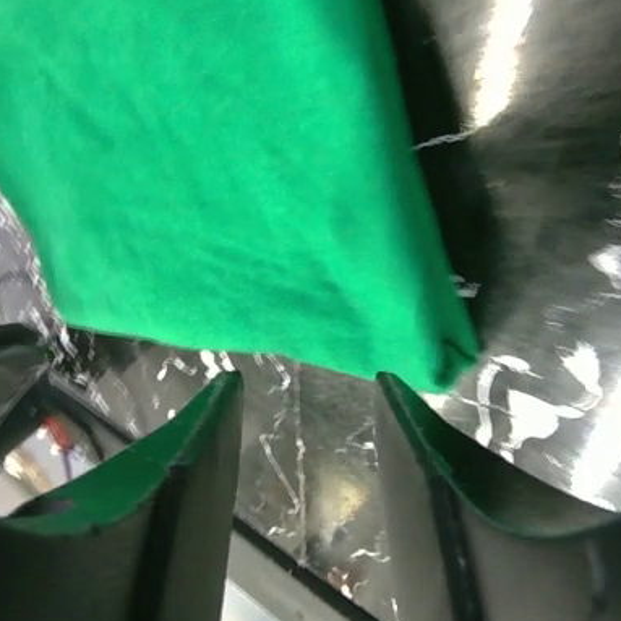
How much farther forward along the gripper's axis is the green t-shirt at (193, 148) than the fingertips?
Approximately 0.071 m.
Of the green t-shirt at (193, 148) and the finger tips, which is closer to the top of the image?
The green t-shirt at (193, 148).
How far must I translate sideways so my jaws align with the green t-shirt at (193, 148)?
Left 0.032 m.
